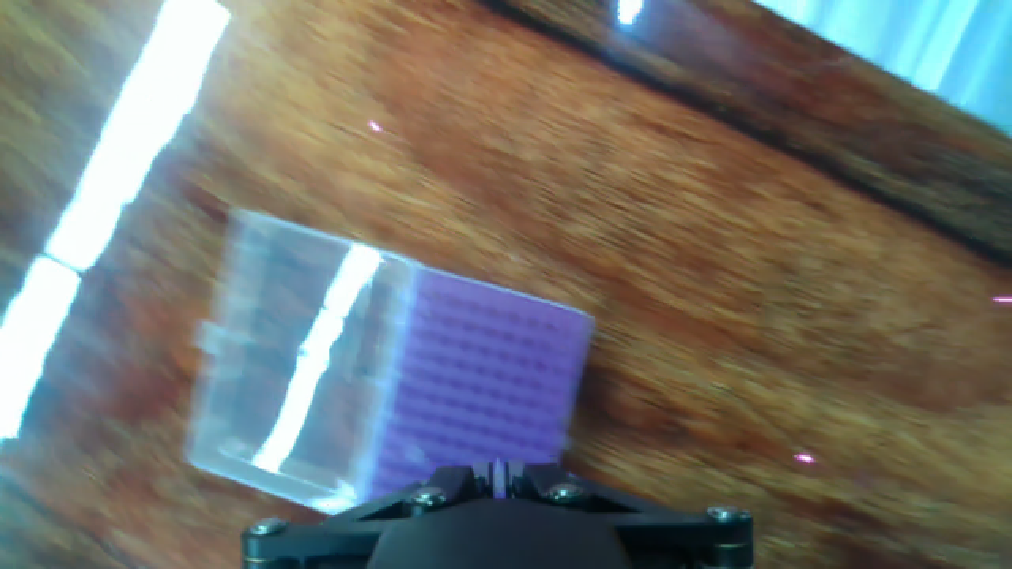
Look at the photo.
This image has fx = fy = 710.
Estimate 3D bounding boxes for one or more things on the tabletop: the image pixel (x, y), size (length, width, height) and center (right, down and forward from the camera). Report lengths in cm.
1. purple plastic box: [339, 373], [18.2, 13.6, 4.6], [-6.5, 5.4, 35.0] cm

